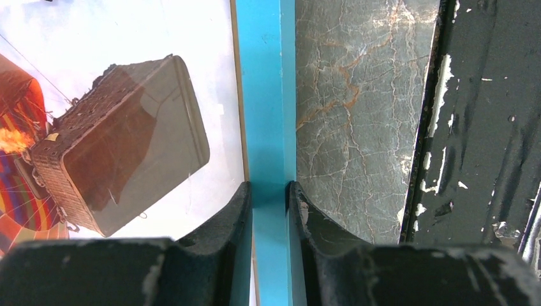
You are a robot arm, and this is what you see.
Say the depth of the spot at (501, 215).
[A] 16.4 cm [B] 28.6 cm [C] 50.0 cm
A
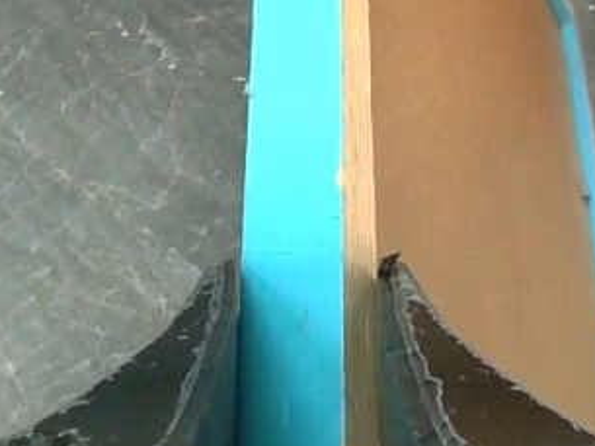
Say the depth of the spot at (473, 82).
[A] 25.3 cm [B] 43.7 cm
A
